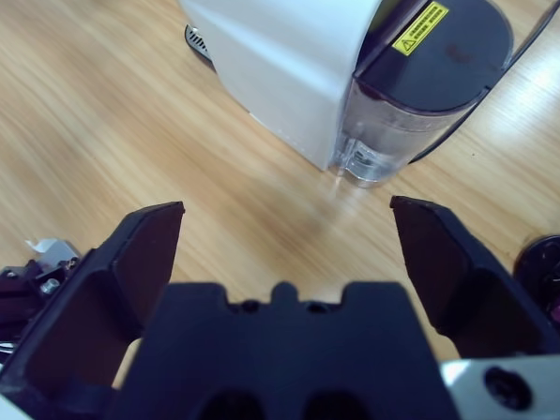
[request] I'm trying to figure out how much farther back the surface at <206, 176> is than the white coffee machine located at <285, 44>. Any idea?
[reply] 15.4 centimetres
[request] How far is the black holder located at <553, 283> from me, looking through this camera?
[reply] 27.8 centimetres
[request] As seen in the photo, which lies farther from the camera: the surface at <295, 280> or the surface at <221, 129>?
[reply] The surface at <221, 129>
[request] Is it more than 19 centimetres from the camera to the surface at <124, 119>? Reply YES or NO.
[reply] YES
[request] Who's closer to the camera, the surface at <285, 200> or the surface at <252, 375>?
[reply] The surface at <252, 375>
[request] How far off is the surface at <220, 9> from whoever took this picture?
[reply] 22.0 centimetres
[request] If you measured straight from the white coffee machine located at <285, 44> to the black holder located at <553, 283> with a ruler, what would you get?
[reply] 35.1 centimetres
